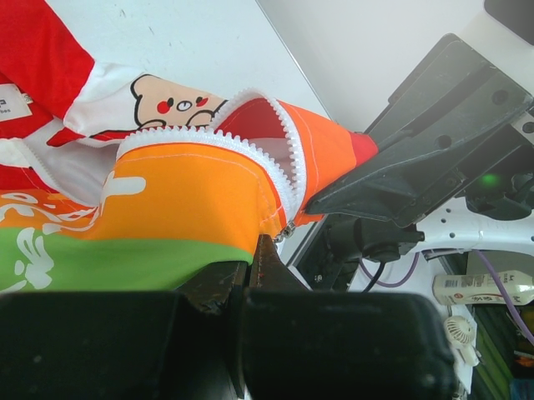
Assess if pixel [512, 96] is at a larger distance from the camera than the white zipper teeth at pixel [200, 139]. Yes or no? yes
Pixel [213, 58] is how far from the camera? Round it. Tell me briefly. Close to 50 cm.
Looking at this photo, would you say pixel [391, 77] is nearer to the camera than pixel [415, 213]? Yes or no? no
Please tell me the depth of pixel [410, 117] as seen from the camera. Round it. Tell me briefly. 18 cm.
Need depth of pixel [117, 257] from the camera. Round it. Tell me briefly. About 11 cm from the camera.
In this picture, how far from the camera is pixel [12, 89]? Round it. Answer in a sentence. Pixel [12, 89] sits about 30 cm away.
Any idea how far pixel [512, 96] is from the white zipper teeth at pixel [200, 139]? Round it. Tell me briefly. Approximately 16 cm.
